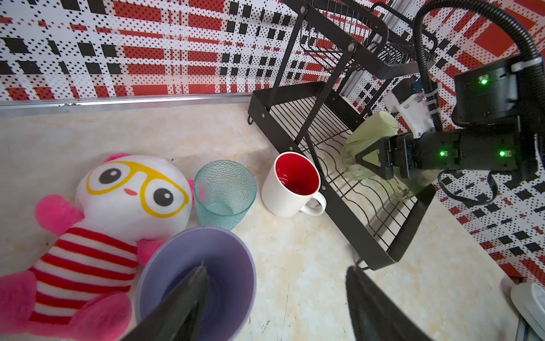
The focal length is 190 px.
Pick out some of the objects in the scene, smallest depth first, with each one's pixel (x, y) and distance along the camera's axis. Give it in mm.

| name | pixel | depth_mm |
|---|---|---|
| purple cup | [230, 265] | 198 |
| pink plush toy | [128, 206] | 205 |
| white and red mug | [292, 180] | 378 |

